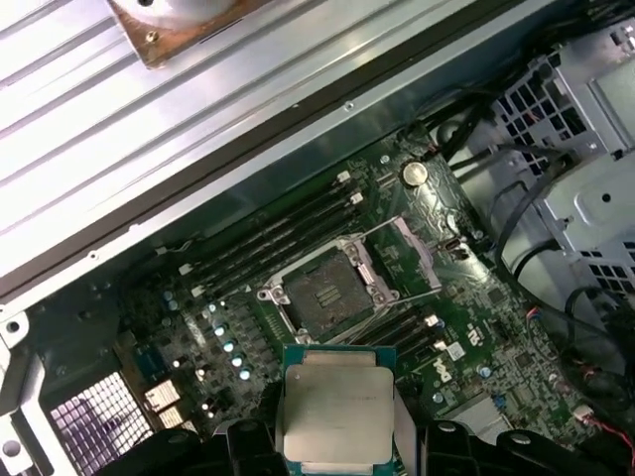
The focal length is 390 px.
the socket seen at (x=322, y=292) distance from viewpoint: 328 mm
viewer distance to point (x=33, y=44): 356 mm
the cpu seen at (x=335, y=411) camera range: 152 mm
